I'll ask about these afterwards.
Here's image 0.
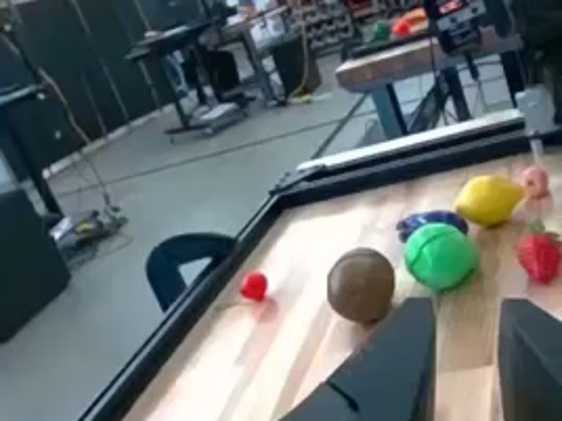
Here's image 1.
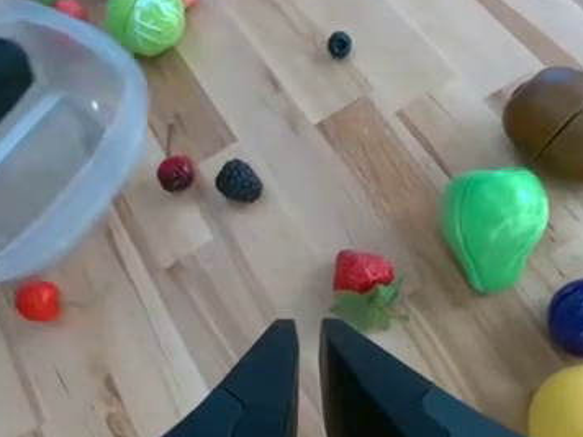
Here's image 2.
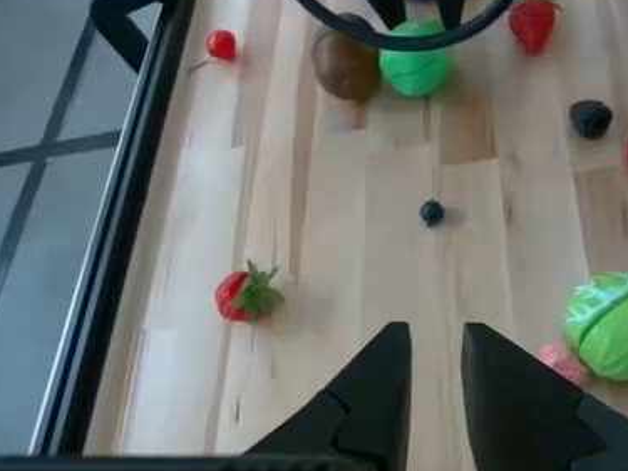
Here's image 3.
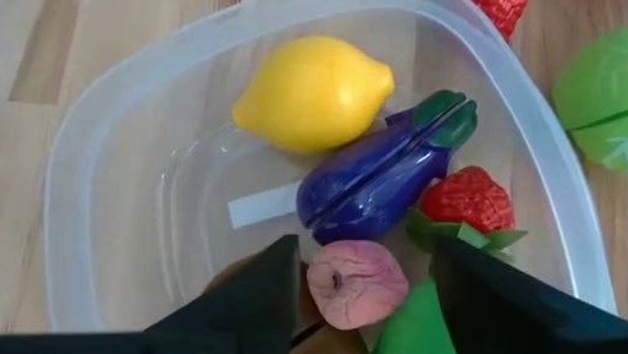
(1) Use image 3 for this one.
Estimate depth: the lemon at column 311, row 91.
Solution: 0.14 m
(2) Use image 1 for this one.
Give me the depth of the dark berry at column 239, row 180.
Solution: 0.30 m
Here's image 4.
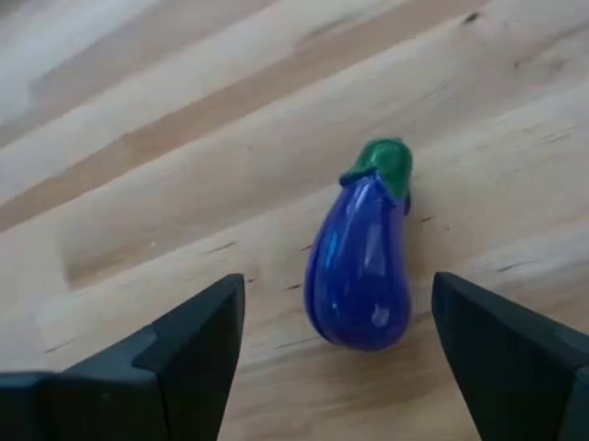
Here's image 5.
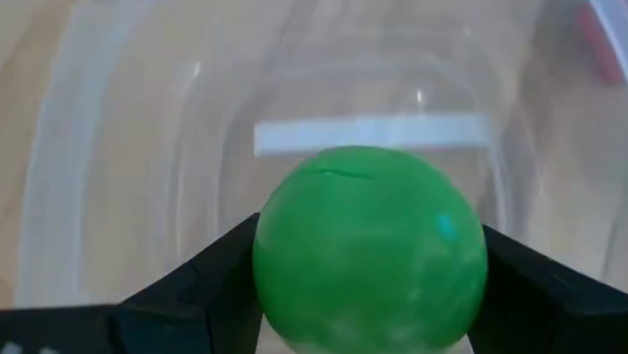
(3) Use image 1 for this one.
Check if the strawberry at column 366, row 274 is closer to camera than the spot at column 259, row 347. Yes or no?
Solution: no
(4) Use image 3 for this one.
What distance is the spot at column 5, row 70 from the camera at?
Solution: 0.22 m
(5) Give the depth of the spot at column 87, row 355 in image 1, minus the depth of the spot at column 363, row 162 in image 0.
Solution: -0.55 m
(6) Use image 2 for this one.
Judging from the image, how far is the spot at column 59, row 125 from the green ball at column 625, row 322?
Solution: 2.22 m
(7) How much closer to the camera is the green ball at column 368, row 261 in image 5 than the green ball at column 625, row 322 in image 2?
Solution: 0.16 m
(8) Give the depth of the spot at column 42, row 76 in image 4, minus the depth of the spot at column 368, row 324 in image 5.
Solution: 0.14 m
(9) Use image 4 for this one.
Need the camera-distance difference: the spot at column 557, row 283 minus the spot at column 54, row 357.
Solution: -0.05 m
